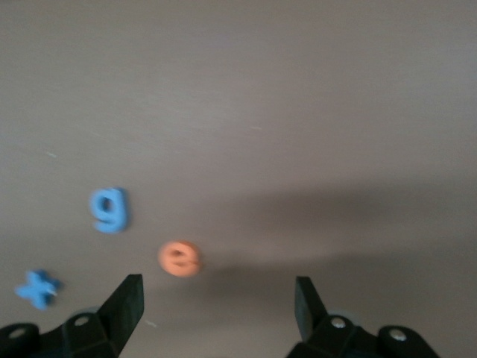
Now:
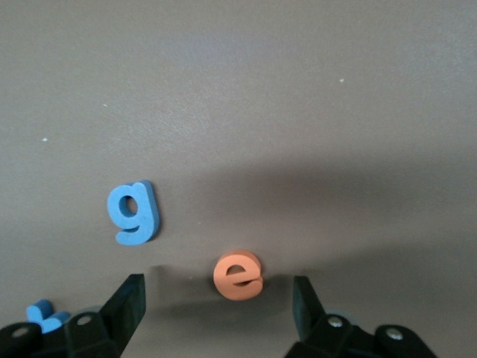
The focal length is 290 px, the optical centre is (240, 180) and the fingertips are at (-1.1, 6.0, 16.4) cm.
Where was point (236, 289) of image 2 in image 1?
[178, 268]
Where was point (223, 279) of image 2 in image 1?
[169, 259]
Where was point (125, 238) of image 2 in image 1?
[102, 227]
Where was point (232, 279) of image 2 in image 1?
[175, 260]
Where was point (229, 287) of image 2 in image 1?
[172, 266]
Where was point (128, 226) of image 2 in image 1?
[104, 218]
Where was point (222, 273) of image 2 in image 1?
[168, 255]
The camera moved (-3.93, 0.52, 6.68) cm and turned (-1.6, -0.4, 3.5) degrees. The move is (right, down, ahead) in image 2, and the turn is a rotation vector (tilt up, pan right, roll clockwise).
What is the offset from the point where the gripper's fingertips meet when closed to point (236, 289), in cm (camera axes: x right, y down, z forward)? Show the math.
In image 1: (178, 268)
Lens distortion: small
Without the rotation = (178, 268) rotated by (1.6, 0.4, -3.5) degrees = (186, 263)
Shift in x = 186 - 236 = -50 px
Pixels from centre = 186 - 240 = -54 px
Depth = (focal length · move right - pixels from centre · move ahead) / shift = (290 · (-3.93) - (-54) · 6.68) / (-50) = (-1139.7 - (-360.72)) / (-50) = -778.98 / (-50) = 15.6 cm
Right of the camera = (x - centre x) · depth / focal length = (236 - 240) · 15.6 / 290 = -0.2 cm
Down from the camera = (y - centre y) · depth / focal length = (289 - 180) · 15.6 / 290 = 5.9 cm
From the fingertips = (right, down, depth) - fingertips = (-0.2, 5.9, 15.6) - (-1.1, 6.0, 16.4) = (0.9, -0.1, -0.8) cm
Would closing now pinch that exact spot? yes
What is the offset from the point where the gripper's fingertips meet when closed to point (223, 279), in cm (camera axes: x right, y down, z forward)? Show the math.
In image 1: (169, 259)
Lens distortion: small
Without the rotation = (169, 259) rotated by (1.6, 0.4, -3.5) degrees = (176, 254)
Shift in x = 176 - 223 = -47 px
Pixels from centre = 176 - 240 = -64 px
Depth = (focal length · move right - pixels from centre · move ahead) / shift = (290 · (-3.93) - (-64) · 6.68) / (-47) = (-1139.7 - (-427.52)) / (-47) = -712.18 / (-47) = 15.2 cm
Right of the camera = (x - centre x) · depth / focal length = (223 - 240) · 15.2 / 290 = -0.9 cm
Down from the camera = (y - centre y) · depth / focal length = (279 - 180) · 15.2 / 290 = 5.2 cm
From the fingertips = (right, down, depth) - fingertips = (-0.9, 5.2, 15.2) - (-1.1, 6.0, 16.4) = (0.2, -0.8, -1.2) cm
Would closing now pinch that exact spot? yes
